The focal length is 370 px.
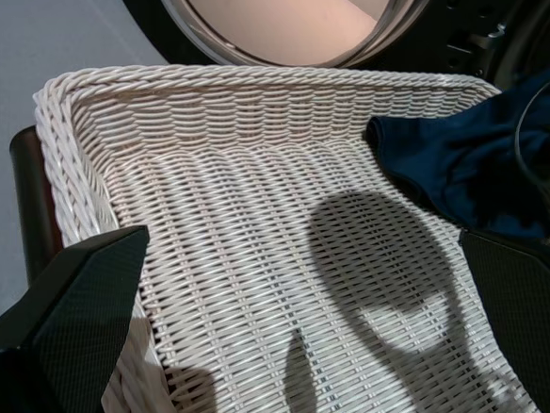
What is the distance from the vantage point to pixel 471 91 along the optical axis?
41.8cm

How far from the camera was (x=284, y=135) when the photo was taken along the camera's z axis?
326 millimetres

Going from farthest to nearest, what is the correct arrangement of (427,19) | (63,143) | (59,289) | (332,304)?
(427,19)
(332,304)
(63,143)
(59,289)

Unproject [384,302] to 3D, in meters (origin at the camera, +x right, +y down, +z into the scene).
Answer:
(0.079, 0.069, 0.270)

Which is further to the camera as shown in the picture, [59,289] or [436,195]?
[436,195]

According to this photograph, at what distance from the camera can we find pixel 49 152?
172 millimetres

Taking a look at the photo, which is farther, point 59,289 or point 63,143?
point 63,143

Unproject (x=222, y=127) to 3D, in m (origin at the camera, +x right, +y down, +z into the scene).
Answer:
(-0.041, -0.062, 0.289)

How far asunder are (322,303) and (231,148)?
0.463ft

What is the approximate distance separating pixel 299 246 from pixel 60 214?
0.527ft

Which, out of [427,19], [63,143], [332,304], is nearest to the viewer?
[63,143]

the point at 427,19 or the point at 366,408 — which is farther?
the point at 427,19

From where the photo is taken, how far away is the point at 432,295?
0.29m

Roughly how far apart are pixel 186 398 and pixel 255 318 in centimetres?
6.0

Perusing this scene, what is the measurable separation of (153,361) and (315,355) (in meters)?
0.10

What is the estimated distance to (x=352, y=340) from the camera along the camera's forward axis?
0.24 meters

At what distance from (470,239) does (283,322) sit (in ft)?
0.49

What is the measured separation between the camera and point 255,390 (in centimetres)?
20.4

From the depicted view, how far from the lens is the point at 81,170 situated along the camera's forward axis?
17.6 centimetres

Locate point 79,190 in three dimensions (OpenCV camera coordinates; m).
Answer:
(-0.089, -0.007, 0.165)

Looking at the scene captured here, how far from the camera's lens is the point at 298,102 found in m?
0.31

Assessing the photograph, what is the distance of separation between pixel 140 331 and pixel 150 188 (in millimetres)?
107

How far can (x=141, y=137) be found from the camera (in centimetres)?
25.7
